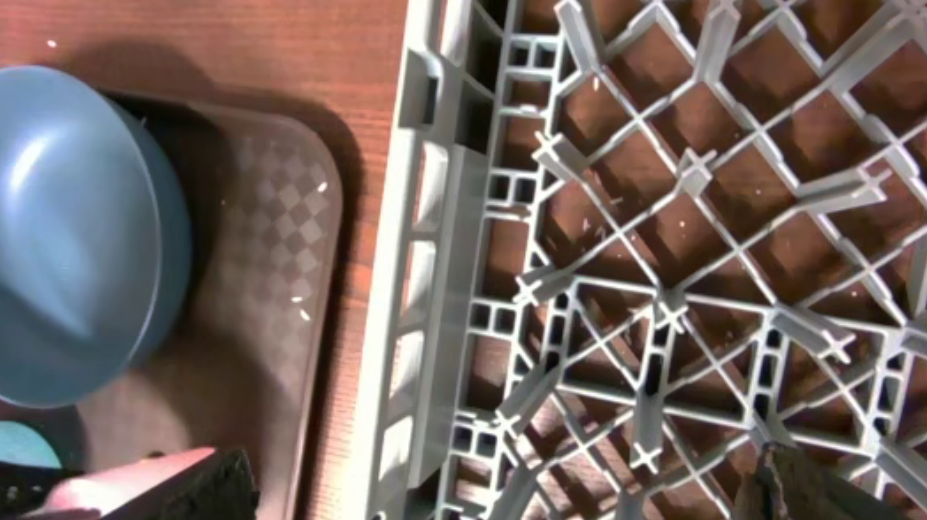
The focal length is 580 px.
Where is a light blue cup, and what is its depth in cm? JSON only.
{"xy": [59, 207], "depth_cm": 38.7}
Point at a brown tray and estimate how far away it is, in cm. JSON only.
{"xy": [220, 393], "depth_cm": 36.5}
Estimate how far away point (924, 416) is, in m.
0.25
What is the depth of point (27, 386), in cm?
35.9
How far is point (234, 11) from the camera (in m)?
0.35
